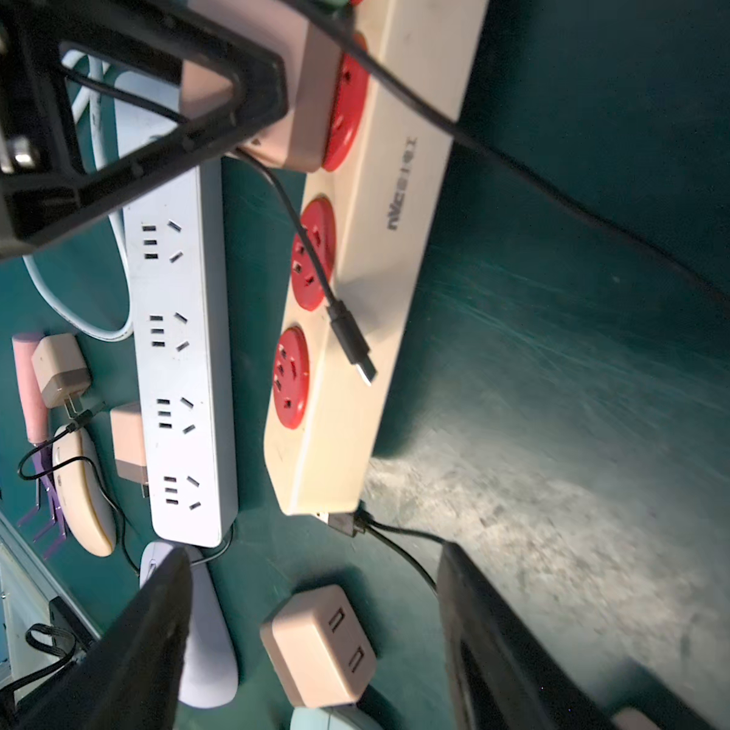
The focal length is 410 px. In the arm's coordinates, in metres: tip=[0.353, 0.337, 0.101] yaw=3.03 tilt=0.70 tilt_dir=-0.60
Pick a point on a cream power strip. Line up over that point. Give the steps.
Cream power strip: pixel (361, 264)
Spot straight below the gripper: (450, 453)
Gap right in the image ≈ -0.017 m
Gap up in the image ≈ 0.068 m
Image right, in the arm's axes = (cos(yaw), sin(yaw)) = (cos(3.03), sin(3.03)) = (-0.994, 0.111)
Image up, in the arm's axes = (-sin(yaw), cos(yaw)) = (-0.111, -0.994)
Move = gap right × image right + gap up × image up = -0.017 × (-0.994, 0.111) + 0.068 × (-0.111, -0.994) = (0.009, -0.069) m
Goal = tip + move = (0.353, 0.337) + (0.009, -0.069) = (0.362, 0.268) m
Length of the move = √(0.009² + (-0.069)²) = 0.070 m
Lined up before moving (within 0.02 m)? 0.070 ≥ 0.02, so no
